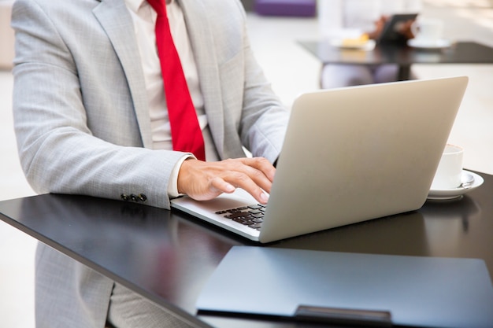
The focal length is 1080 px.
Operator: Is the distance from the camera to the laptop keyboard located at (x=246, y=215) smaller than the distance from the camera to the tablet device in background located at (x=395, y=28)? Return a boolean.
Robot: True
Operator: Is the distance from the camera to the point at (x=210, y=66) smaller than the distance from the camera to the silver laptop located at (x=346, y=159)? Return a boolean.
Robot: False
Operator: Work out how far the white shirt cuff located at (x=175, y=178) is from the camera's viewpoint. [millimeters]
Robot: 1722 mm.
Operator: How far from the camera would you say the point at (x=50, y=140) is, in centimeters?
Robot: 180.2 cm.
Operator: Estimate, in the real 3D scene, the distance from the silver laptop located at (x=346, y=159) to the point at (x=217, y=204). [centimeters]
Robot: 25.1 cm.
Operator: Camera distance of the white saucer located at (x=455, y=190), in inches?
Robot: 69.5 in.
